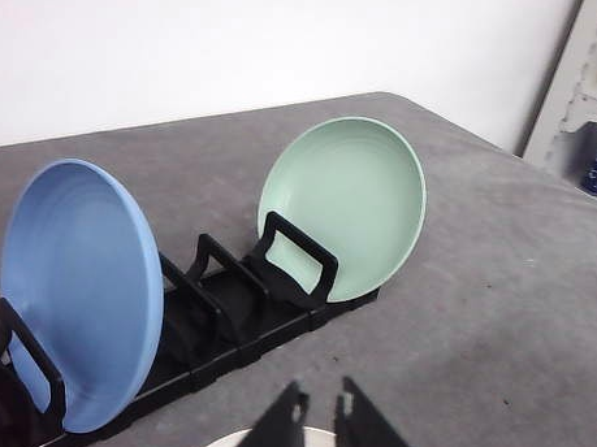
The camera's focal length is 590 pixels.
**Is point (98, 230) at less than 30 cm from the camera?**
no

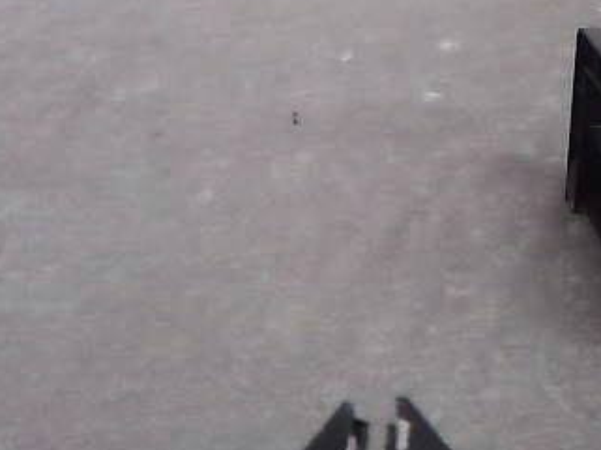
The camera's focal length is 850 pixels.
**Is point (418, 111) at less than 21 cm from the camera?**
no

